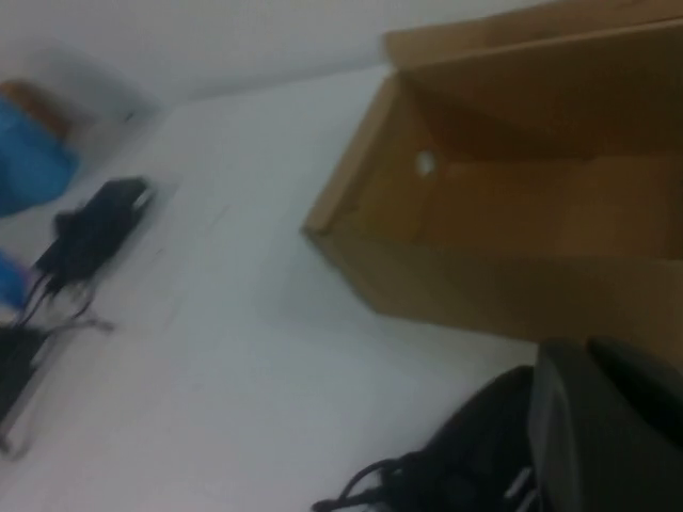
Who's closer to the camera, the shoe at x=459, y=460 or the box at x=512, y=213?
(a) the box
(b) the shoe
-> b
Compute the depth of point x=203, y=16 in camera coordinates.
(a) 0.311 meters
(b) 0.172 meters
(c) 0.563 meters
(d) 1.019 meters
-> d
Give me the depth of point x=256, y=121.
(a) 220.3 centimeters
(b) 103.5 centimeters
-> b
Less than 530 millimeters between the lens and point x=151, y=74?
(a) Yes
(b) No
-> b
